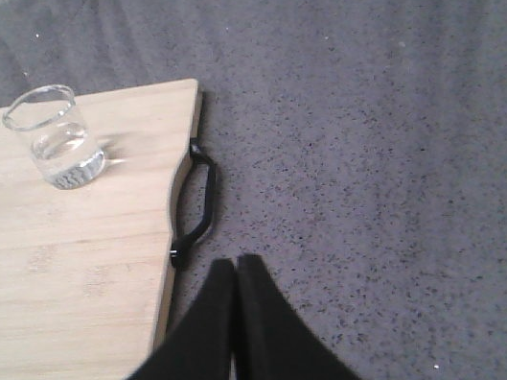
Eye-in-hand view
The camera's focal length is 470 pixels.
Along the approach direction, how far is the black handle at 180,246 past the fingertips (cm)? around 15 cm
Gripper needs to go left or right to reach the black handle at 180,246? left
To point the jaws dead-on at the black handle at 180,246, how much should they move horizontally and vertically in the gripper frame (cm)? left: 3 cm, down: 8 cm
